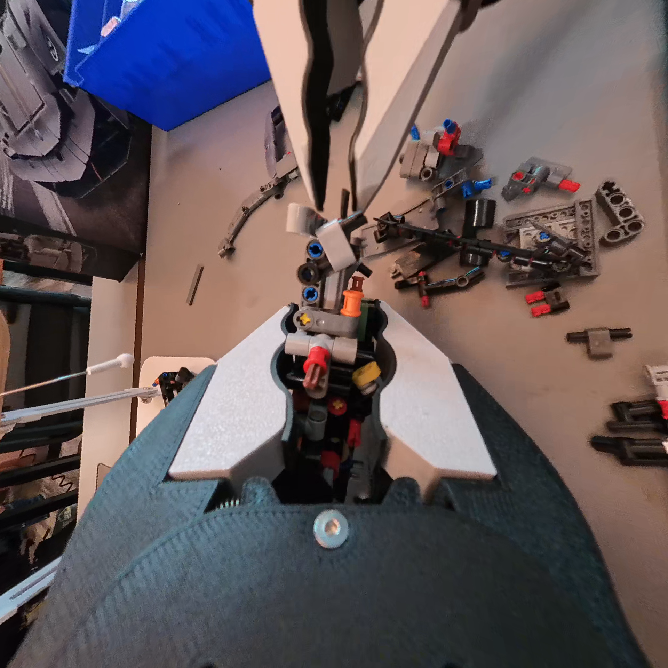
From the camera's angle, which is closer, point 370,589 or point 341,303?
point 370,589

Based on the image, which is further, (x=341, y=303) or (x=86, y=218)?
(x=86, y=218)

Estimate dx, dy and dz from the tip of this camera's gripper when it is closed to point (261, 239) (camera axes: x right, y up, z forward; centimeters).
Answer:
(-7.2, 7.8, 12.6)

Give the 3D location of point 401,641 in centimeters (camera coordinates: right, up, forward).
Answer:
(0.9, -4.2, 3.8)

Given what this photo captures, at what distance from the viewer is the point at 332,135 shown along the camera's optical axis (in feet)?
0.795

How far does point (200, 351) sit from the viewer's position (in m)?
0.317

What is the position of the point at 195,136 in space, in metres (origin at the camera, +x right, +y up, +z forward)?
(-0.174, 0.248, 0.351)

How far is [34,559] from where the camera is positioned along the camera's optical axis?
141.6 centimetres

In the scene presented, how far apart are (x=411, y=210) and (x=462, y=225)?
1.46 inches

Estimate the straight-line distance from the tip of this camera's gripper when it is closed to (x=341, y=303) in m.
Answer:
0.048

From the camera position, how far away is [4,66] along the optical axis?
0.288 meters

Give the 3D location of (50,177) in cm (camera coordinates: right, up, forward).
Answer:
(-32.1, 17.8, 31.8)

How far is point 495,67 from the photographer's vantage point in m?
0.179

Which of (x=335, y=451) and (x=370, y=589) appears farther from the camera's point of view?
(x=335, y=451)

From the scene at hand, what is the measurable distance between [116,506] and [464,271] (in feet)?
0.635

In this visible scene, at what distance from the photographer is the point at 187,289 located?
1.108 feet

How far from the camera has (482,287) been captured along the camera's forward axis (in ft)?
0.573

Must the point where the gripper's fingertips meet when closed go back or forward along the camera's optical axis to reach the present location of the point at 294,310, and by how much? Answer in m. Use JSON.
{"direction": "back", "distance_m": 0.027}

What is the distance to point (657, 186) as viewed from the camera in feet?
0.452

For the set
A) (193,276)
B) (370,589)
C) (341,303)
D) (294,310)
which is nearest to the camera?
(370,589)

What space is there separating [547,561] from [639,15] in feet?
0.839

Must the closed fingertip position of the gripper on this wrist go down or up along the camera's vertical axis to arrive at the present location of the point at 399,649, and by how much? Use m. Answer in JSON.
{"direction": "down", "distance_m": 0.057}

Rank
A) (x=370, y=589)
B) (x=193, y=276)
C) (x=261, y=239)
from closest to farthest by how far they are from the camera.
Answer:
(x=370, y=589) → (x=261, y=239) → (x=193, y=276)

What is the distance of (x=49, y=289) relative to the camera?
6.573 ft

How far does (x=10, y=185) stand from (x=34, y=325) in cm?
94.2

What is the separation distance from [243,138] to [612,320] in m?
0.354

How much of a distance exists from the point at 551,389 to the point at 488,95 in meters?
0.186
